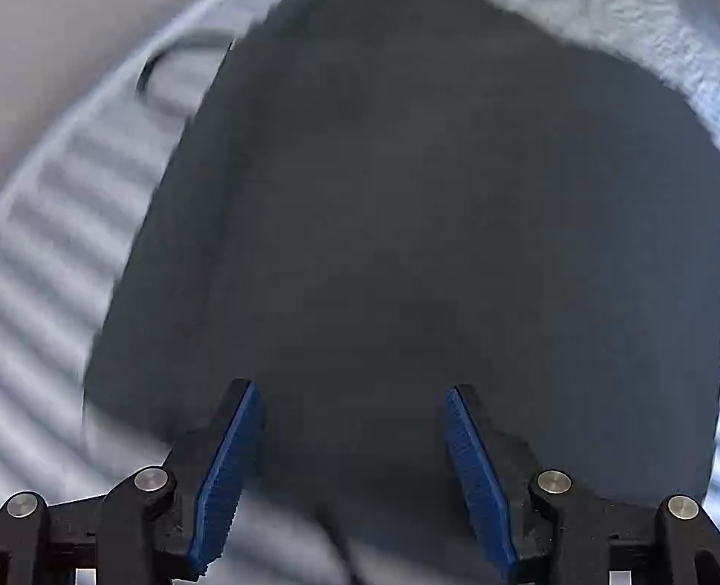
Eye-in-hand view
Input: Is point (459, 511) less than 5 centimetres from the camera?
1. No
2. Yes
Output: 1.
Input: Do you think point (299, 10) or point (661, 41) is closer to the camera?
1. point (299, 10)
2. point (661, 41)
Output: 1.
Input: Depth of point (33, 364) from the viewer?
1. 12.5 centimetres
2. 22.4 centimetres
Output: 1.
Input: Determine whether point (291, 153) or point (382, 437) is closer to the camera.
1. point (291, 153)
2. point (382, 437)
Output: 2.
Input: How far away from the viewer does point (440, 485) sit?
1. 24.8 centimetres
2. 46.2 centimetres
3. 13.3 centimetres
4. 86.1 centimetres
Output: 3.
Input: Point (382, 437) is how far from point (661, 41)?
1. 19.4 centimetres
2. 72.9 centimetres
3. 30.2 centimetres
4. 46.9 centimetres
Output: 4.
